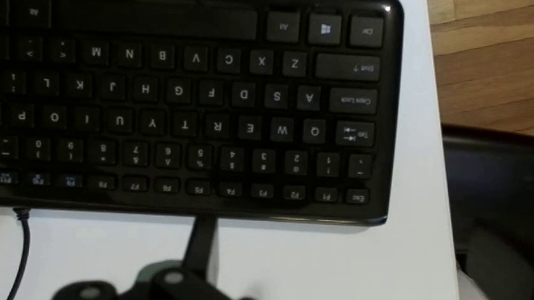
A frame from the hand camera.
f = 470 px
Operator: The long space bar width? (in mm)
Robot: 18 millimeters
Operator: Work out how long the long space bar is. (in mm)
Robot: 113 millimeters
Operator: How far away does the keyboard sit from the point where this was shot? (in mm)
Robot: 271 millimeters
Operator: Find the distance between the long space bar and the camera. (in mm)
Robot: 267 millimeters
